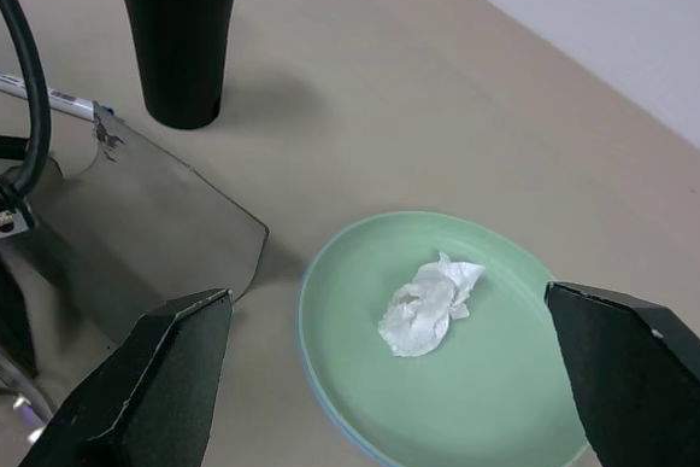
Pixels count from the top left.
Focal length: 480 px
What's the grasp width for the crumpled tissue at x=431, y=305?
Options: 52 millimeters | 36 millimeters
36 millimeters
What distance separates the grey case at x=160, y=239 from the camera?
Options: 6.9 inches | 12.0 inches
12.0 inches
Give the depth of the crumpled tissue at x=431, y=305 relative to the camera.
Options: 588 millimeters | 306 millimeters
306 millimeters
